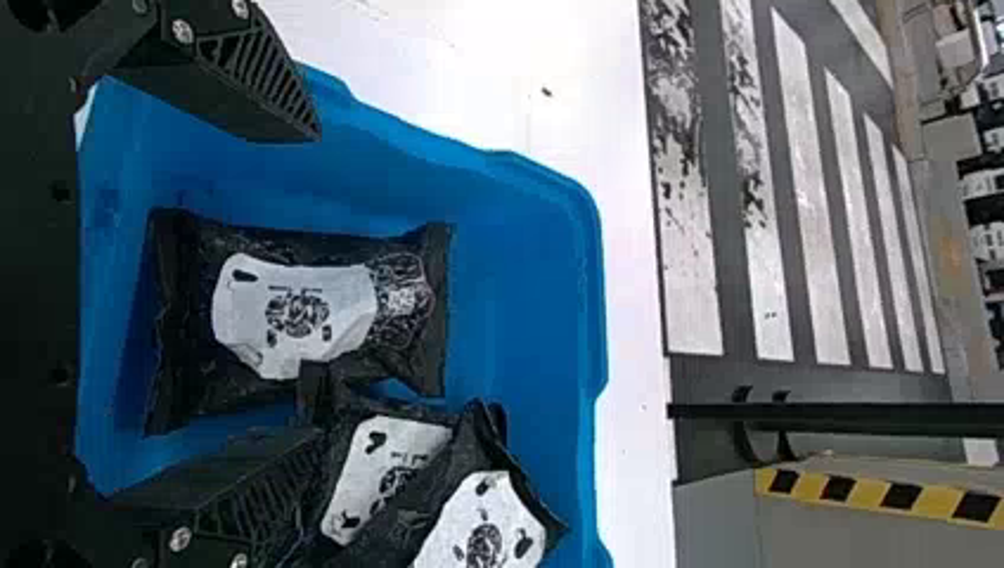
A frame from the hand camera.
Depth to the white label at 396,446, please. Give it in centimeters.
22.6 centimeters

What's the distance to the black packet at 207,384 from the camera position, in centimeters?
20.3 centimeters

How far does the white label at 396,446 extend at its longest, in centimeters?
5.3 centimeters

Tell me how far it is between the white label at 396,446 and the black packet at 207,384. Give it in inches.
3.2 inches

